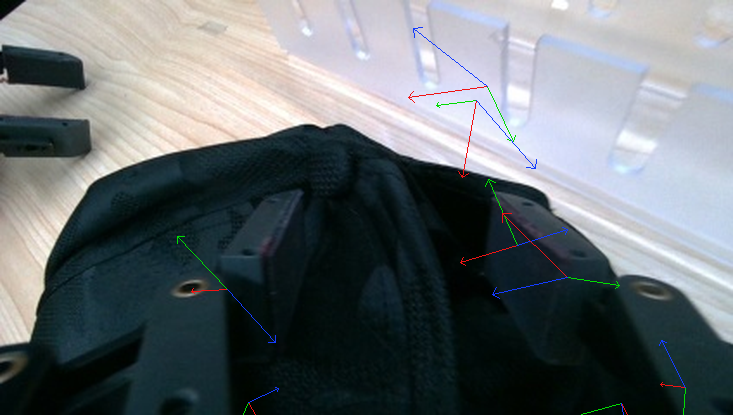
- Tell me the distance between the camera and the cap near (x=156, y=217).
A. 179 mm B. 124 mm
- B
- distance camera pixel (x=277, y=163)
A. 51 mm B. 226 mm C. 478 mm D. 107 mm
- D
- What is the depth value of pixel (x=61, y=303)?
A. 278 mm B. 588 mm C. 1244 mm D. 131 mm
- D
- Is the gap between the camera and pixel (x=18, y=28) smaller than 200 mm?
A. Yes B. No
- B
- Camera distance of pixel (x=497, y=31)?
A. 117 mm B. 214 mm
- A
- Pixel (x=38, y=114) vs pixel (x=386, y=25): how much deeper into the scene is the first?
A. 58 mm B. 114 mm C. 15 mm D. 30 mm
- B
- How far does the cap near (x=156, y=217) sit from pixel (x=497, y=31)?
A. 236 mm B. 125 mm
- B
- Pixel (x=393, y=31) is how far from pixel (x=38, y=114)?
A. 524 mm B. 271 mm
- B
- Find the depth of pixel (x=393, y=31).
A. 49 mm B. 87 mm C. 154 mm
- C
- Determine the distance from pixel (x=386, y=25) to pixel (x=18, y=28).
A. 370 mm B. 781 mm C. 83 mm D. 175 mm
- A
